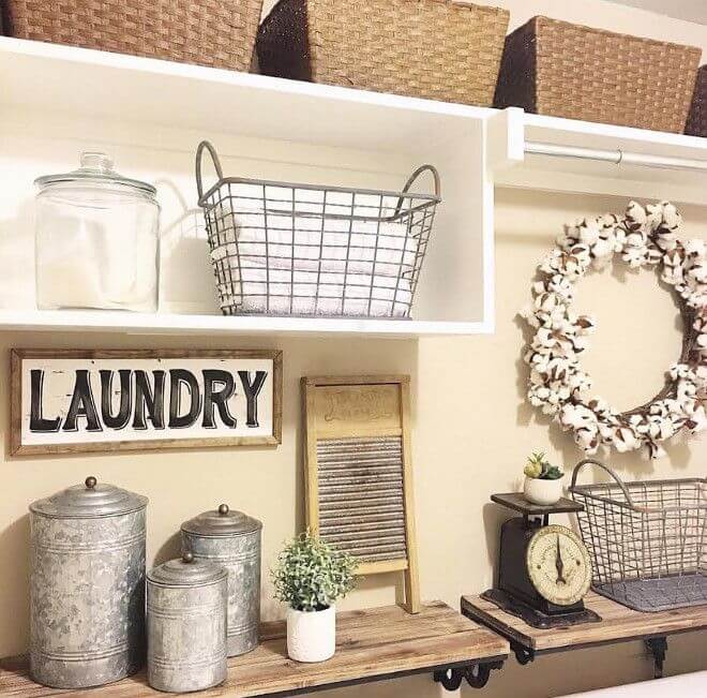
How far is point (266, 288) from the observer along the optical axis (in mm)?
1281

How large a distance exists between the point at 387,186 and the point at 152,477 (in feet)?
2.46

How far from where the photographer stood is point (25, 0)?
1.16 metres

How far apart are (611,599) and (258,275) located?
3.45 ft

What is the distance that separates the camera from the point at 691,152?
1.68 metres

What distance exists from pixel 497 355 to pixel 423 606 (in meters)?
0.57

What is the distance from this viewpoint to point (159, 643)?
1.25 m

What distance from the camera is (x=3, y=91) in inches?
50.7

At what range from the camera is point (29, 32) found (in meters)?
1.17

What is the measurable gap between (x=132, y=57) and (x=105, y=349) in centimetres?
52

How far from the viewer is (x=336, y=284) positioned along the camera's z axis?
132cm

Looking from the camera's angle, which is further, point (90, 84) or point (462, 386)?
point (462, 386)

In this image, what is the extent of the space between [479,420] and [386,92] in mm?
750

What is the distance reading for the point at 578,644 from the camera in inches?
59.4

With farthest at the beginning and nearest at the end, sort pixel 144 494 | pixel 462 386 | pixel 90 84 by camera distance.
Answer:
1. pixel 462 386
2. pixel 144 494
3. pixel 90 84

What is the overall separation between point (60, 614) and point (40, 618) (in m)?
0.04

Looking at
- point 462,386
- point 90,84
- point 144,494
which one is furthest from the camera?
point 462,386

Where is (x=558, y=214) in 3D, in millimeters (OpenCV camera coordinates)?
(477, -312, 1839)

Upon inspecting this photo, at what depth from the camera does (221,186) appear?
4.13 feet

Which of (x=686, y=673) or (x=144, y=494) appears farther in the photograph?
(x=686, y=673)

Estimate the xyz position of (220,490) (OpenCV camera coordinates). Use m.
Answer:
(-0.26, 0.27, 1.53)

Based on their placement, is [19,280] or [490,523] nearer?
[19,280]

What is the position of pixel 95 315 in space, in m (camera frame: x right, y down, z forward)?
(-0.37, -0.05, 1.15)
